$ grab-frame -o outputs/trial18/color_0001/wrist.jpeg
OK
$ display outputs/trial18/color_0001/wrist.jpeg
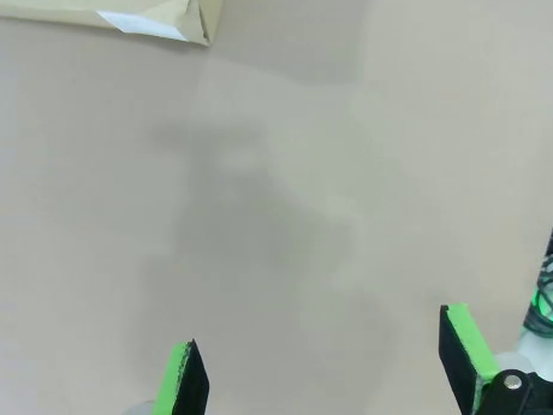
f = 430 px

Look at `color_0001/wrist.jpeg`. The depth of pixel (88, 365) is 0.329m.
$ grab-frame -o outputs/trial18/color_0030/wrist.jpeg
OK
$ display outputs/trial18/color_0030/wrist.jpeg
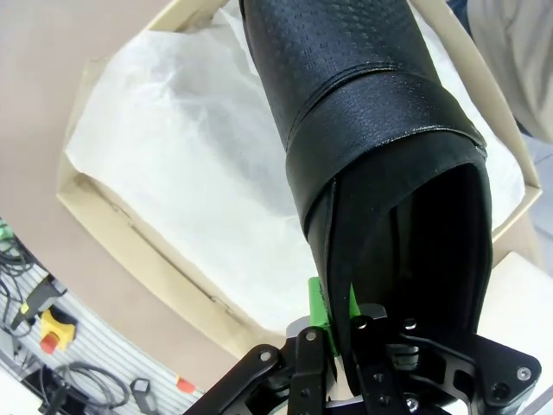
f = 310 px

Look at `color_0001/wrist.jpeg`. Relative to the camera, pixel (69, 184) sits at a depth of 0.310m.
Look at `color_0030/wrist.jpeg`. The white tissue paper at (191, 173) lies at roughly 0.250m from the camera.
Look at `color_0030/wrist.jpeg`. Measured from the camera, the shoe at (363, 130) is 0.085m away.
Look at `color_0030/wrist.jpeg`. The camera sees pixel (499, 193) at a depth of 0.251m.
